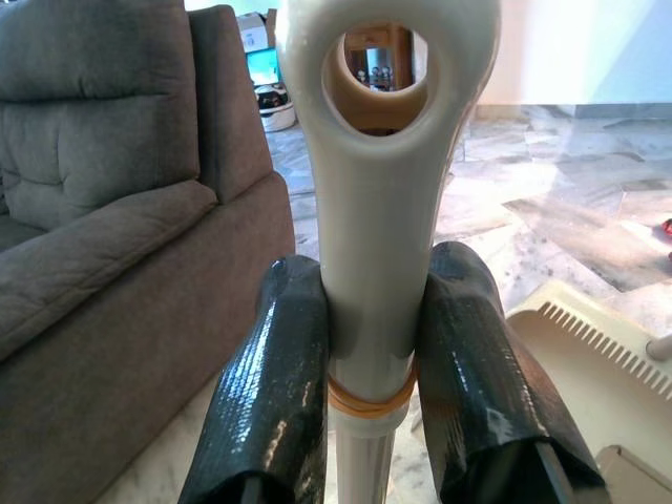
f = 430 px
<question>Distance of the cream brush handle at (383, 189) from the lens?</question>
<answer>Depth: 64mm.</answer>
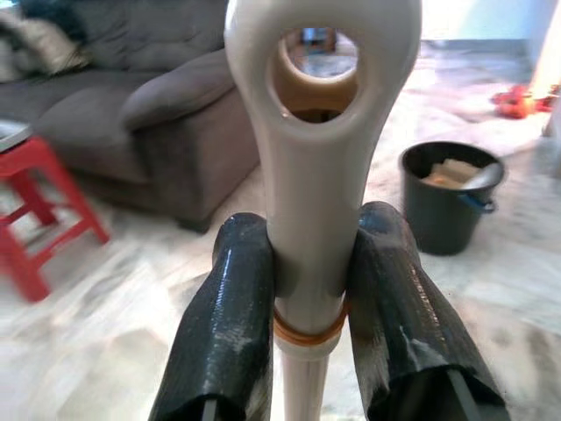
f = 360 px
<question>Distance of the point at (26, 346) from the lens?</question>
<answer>Depth: 985mm.</answer>
